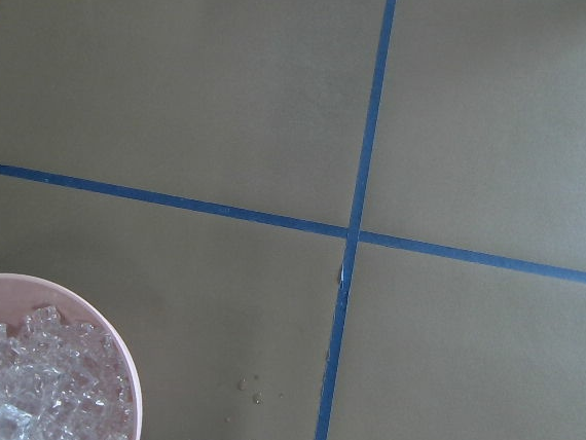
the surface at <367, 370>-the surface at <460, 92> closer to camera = surface at <367, 370>
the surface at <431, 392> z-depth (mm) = 411
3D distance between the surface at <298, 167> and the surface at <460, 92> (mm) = 180
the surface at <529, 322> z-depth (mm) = 428
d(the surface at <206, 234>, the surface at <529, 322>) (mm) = 301
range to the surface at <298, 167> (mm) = 452
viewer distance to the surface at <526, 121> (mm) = 473
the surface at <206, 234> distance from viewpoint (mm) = 433
